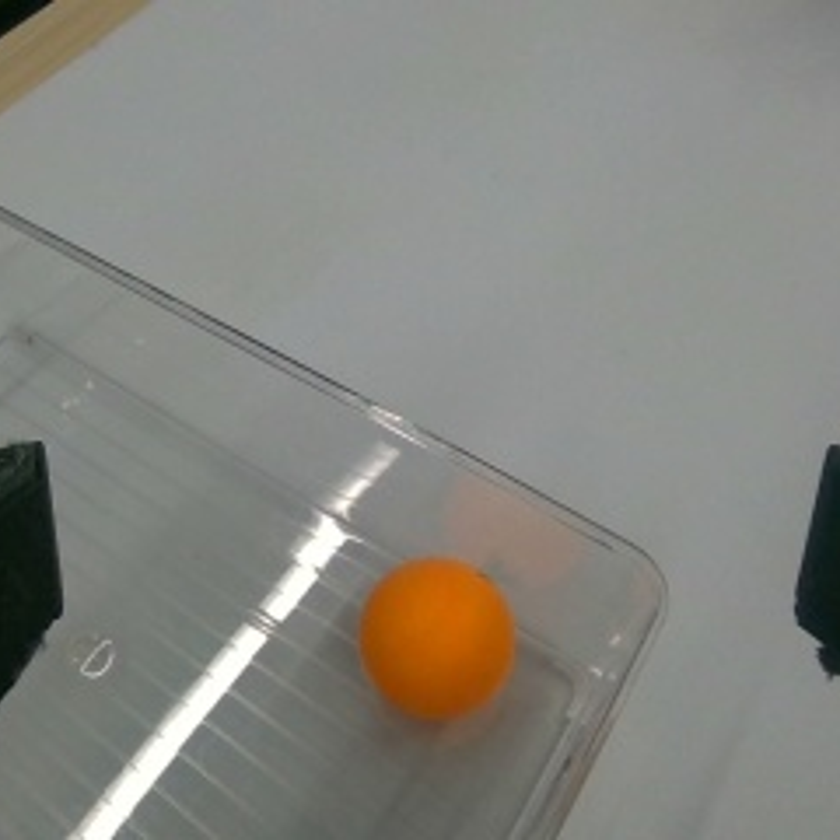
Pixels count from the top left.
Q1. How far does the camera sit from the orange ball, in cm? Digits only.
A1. 18.4

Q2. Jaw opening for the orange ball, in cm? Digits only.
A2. 3.8

